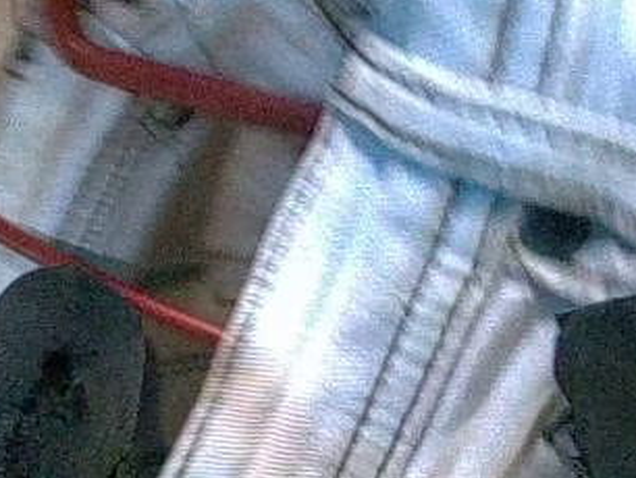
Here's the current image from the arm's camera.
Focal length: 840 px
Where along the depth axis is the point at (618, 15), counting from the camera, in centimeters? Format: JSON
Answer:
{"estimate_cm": 10.5}
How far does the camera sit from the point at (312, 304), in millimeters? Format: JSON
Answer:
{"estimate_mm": 109}
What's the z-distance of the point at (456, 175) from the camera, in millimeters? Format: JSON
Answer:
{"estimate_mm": 101}
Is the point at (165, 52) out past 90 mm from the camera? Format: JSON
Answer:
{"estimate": true}
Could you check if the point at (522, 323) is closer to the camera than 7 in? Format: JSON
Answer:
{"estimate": true}
